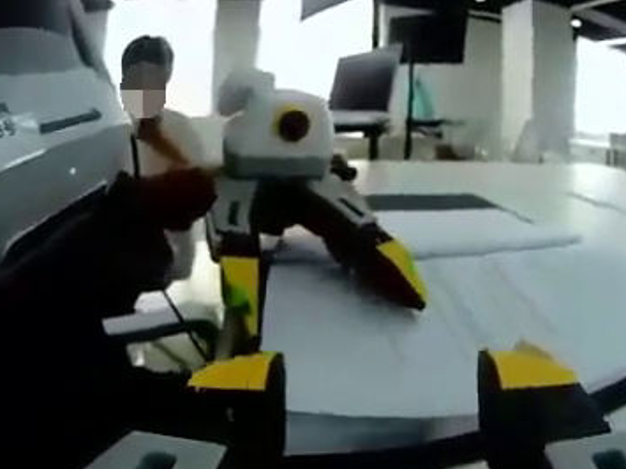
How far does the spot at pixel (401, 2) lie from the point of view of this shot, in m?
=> 4.15
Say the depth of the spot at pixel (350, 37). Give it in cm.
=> 433
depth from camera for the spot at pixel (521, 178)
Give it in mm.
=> 761
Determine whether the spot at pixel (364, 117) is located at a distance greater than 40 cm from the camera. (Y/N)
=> Y.
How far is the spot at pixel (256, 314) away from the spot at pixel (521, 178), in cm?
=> 77
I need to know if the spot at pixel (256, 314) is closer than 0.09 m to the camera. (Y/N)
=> N.
